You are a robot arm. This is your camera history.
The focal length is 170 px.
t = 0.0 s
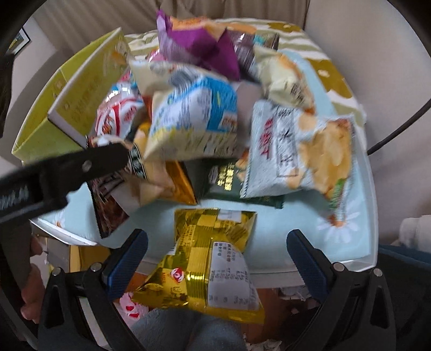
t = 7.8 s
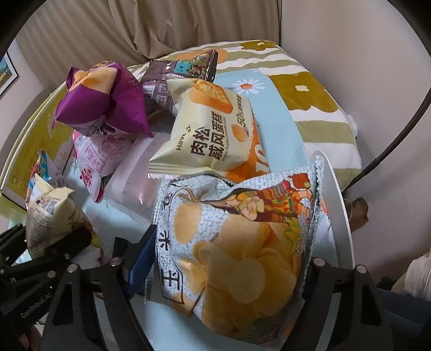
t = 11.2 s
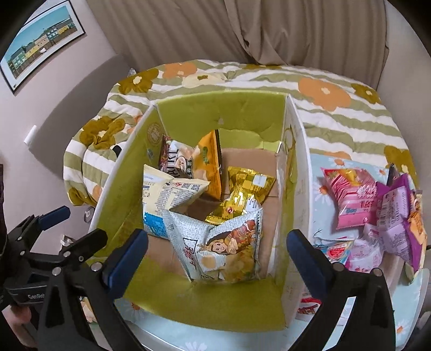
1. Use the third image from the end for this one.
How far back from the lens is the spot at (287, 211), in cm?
Around 16.0cm.
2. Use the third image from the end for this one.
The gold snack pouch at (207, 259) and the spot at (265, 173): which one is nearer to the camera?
It looks like the gold snack pouch at (207, 259) is nearer.
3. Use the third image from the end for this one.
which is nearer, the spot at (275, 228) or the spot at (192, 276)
Looks like the spot at (192, 276).
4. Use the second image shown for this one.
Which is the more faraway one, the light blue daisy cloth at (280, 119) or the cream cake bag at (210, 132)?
the light blue daisy cloth
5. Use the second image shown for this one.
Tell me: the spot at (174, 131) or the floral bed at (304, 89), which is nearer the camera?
The spot at (174, 131) is closest.
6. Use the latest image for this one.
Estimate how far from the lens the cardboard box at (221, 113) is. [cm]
I'd estimate 28.5cm.
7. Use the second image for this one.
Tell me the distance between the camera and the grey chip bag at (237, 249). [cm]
Roughly 6.3cm from the viewpoint.
